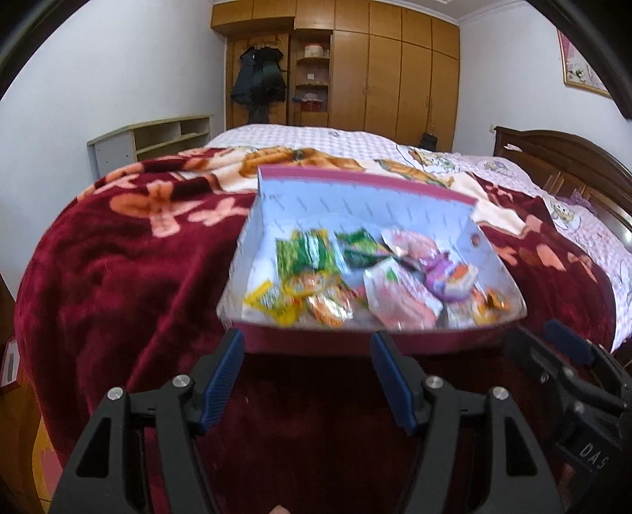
Is the bed @ x=118, y=245 or the wooden wardrobe @ x=395, y=71 the nearer one?
1) the wooden wardrobe
2) the bed
2
How much is the distance from the bed @ x=118, y=245 to the open box @ x=356, y=198?
1) 17 inches
2) 12 inches
3) 26 inches
2
what depth is the open box @ x=356, y=198 at
1) 5 inches
2) 10 inches
2
What's the camera depth reading for the point at x=354, y=422?
1) 4 inches
2) 9 inches
3) 6 inches
4) 14 inches
3
Distance of the point at x=168, y=114 from the lens?
1) 62 inches
2) 29 inches
1
how much deeper in the frame is the point at x=397, y=147 than the point at x=433, y=296
1) 52 inches
2) 26 inches
3) 105 inches
4) 13 inches
2
What distance separates the point at x=337, y=418 from the camera?
1) 4 inches
2) 6 inches
3) 2 inches
2
